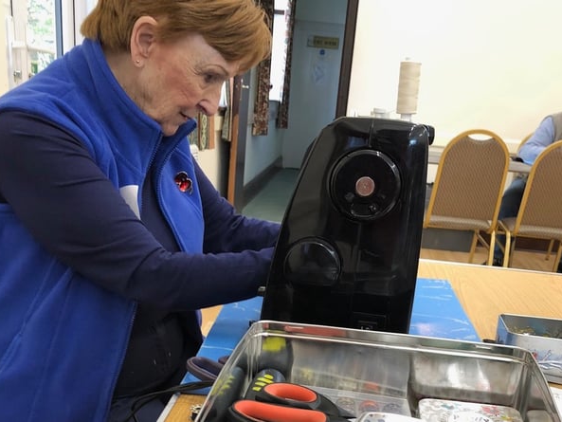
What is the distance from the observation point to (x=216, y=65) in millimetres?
742

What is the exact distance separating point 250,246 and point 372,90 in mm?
3043

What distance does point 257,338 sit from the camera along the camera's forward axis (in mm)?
511

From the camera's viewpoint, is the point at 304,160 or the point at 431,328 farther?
the point at 431,328

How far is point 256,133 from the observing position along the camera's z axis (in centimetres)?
459

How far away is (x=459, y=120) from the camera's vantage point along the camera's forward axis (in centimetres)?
374

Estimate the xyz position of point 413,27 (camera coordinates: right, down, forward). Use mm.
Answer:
(932, -1286, 3640)

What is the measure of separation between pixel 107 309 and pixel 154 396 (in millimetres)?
130

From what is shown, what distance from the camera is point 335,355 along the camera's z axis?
20.2 inches

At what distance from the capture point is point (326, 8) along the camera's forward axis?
6377mm

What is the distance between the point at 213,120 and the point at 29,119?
8.49 ft

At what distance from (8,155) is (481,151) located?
236 cm

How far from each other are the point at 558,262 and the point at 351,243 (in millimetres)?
2673

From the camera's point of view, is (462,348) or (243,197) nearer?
(462,348)

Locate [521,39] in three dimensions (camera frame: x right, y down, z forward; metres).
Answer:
(1.69, -1.20, 3.63)

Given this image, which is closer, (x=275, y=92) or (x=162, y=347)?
(x=162, y=347)

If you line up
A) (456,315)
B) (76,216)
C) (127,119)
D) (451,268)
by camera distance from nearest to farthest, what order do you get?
(76,216), (127,119), (456,315), (451,268)

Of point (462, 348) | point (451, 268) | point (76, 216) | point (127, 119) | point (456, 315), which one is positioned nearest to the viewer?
point (462, 348)

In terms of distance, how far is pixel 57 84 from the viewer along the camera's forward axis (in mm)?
679

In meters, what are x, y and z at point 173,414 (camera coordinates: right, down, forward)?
(-0.12, 0.22, 0.56)

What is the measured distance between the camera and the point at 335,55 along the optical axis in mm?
6620

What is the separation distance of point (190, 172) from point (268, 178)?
4973mm

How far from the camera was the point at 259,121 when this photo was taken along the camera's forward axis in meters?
4.54
